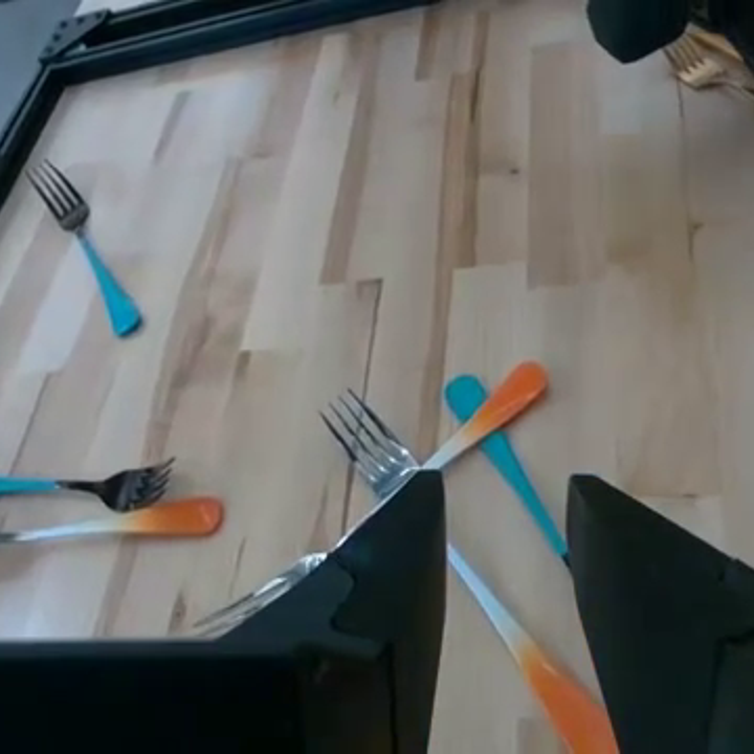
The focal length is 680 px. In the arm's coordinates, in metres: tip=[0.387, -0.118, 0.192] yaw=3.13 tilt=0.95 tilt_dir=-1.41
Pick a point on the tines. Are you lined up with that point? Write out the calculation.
Tines: pixel (367, 438)
Spot straight below the gripper: (588, 697)
Offset right in the picture ≈ -0.100 m
Offset up in the picture ≈ 0.129 m
Picture right, in the arm's axes = (cos(yaw), sin(yaw)) = (cos(3.13), sin(3.13)) = (-1.000, 0.012)
Picture up, in the arm's axes = (-sin(yaw), cos(yaw)) = (-0.012, -1.000)
Move = offset right × picture right + offset up × picture up = -0.100 × (-1.000, 0.012) + 0.129 × (-0.012, -1.000) = (0.098, -0.130) m
Goal = tip + move = (0.387, -0.118) + (0.098, -0.130) = (0.485, -0.248) m
Distance to move = √(0.098² + (-0.130)²) = 0.163 m
Lined up (within 0.02 m)? 0.163 ≥ 0.02, so no
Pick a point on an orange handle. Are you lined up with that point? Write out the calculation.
Orange handle: pixel (556, 692)
Spot straight below the gripper: (588, 697)
Offset right in the picture ≈ -0.012 m
Offset up in the picture ≈ 0.002 m
Picture right, in the arm's axes = (cos(yaw), sin(yaw)) = (cos(3.13), sin(3.13)) = (-1.000, 0.012)
Picture up, in the arm's axes = (-sin(yaw), cos(yaw)) = (-0.012, -1.000)
Move = offset right × picture right + offset up × picture up = -0.012 × (-1.000, 0.012) + 0.002 × (-0.012, -1.000) = (0.012, -0.002) m
Goal = tip + move = (0.387, -0.118) + (0.012, -0.002) = (0.399, -0.120) m
Distance to move = √(0.012² + (-0.002)²) = 0.012 m
Lined up (within 0.02 m)? 0.012 < 0.02, so yes
